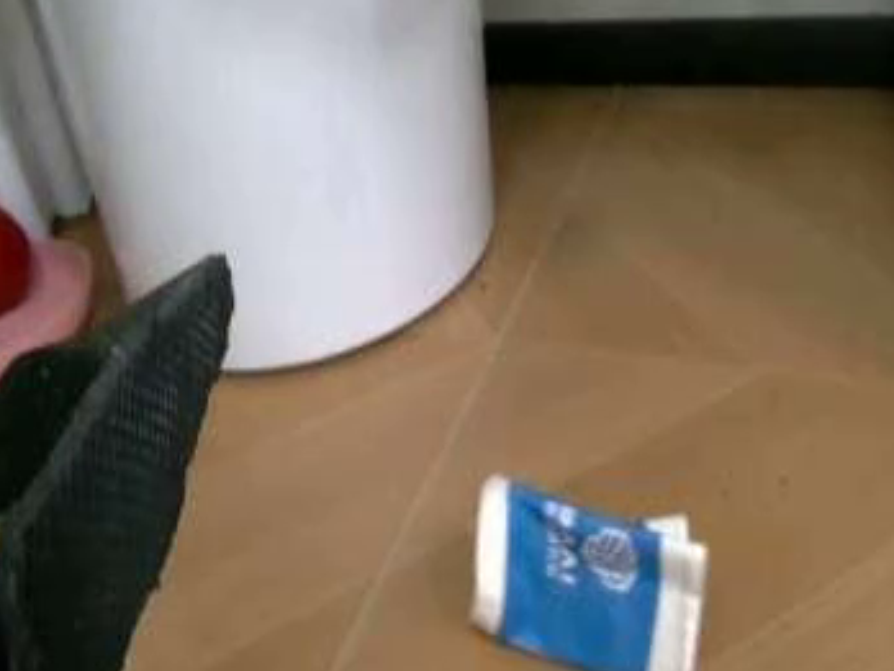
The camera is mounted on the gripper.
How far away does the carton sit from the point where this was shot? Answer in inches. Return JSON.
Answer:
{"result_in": 16.4}
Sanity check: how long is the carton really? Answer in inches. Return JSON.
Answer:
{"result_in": 4.5}
